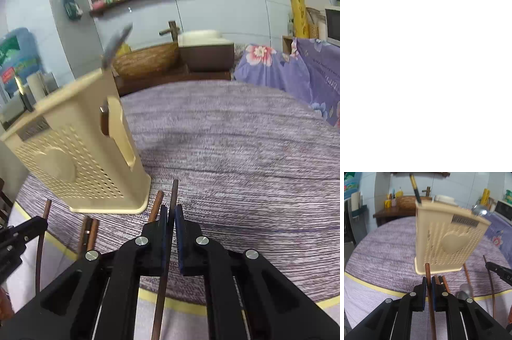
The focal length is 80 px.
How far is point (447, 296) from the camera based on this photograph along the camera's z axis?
0.070 meters

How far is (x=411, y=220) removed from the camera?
1.422ft

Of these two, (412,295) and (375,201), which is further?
(375,201)

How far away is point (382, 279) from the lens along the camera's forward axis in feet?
0.541

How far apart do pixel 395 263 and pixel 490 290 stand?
0.299m

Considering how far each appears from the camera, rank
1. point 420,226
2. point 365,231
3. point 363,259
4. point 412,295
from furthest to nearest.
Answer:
point 365,231 > point 363,259 > point 420,226 > point 412,295

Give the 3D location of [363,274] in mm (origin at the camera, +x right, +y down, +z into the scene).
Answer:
(-176, 48, 160)

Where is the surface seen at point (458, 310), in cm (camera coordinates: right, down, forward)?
(2.5, 4.4, 4.9)

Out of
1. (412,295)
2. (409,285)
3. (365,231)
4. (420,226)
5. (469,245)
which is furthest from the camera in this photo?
(365,231)

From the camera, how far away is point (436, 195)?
567 millimetres

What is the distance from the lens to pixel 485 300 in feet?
0.493

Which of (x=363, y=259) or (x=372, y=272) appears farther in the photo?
(x=363, y=259)

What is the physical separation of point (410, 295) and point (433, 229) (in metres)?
0.090

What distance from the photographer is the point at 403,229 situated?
1.129ft

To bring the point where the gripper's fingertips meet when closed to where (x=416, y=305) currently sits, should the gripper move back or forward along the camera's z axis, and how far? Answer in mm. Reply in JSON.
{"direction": "back", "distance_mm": 67}

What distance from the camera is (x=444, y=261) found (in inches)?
6.88

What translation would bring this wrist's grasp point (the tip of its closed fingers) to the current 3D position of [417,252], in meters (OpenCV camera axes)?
(-0.022, -0.045, 0.022)

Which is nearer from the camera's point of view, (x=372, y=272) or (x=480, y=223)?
(x=480, y=223)

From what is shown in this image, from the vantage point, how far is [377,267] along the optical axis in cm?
18.4

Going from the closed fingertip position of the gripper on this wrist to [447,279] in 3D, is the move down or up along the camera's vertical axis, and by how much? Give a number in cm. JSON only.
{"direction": "down", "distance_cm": 2.0}

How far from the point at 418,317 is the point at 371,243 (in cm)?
29.3

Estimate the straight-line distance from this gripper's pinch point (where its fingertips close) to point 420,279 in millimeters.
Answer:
59

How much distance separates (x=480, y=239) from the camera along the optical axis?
0.139 metres

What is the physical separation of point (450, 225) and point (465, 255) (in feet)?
0.314

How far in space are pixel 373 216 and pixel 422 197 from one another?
1.638 feet

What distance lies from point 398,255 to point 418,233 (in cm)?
13.7

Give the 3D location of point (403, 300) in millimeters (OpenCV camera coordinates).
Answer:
(-24, 42, 64)
